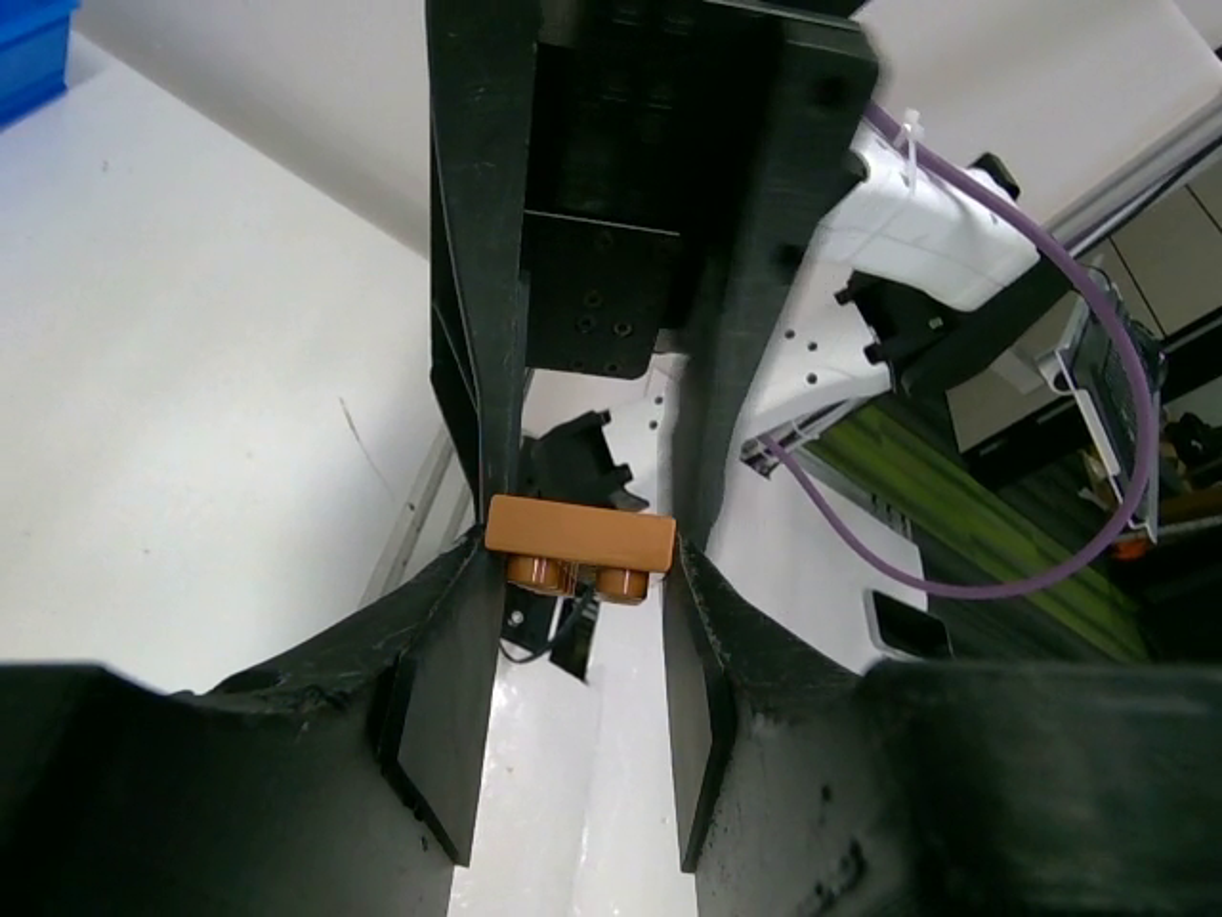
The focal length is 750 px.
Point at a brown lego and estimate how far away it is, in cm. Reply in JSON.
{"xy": [548, 539], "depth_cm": 12.8}
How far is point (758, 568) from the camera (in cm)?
82.1
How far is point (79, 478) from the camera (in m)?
0.47
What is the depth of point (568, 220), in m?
0.18
